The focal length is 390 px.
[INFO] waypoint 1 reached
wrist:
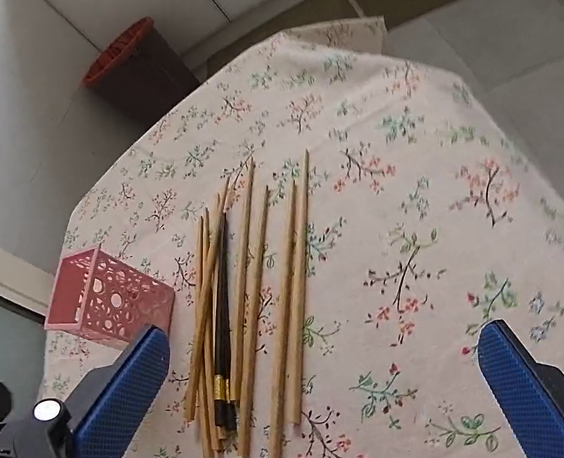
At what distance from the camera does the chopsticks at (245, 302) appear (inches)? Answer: 12.7
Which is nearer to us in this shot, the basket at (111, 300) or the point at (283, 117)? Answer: basket at (111, 300)
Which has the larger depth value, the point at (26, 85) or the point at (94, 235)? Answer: point at (26, 85)
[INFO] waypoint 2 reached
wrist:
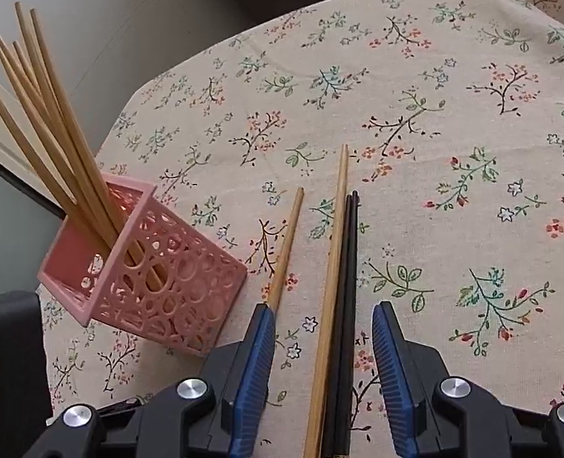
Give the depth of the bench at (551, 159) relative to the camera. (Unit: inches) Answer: 7.4
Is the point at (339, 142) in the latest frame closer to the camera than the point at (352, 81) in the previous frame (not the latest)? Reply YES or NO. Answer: YES
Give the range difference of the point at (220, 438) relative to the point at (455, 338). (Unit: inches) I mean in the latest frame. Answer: -4.3
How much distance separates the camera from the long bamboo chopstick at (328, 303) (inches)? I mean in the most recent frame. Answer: 8.5
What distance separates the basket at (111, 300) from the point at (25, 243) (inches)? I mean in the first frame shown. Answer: 20.7
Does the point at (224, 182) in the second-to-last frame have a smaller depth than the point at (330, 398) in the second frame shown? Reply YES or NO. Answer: NO
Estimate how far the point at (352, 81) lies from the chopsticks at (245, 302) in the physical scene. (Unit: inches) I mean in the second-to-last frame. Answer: 9.6
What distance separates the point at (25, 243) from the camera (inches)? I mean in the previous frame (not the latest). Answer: 26.3
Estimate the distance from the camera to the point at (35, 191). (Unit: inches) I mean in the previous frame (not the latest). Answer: 28.9
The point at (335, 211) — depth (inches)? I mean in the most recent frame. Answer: 9.6
